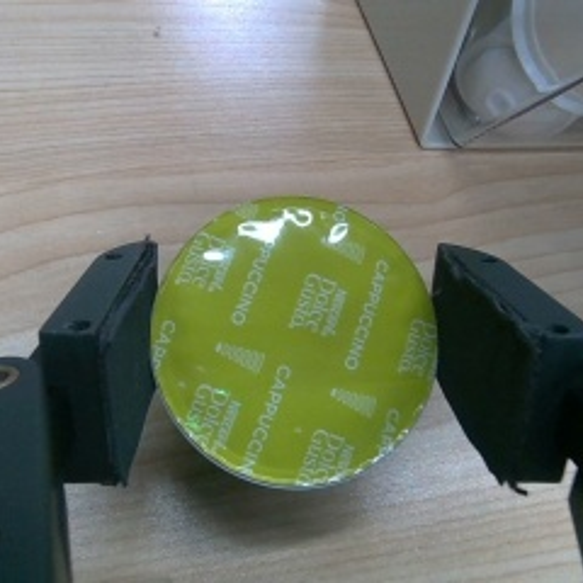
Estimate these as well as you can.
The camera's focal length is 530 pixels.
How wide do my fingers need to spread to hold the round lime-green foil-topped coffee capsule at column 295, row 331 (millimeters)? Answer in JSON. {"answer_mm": 48}
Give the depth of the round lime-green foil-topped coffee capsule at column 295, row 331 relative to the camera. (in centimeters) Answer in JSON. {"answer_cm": 9}
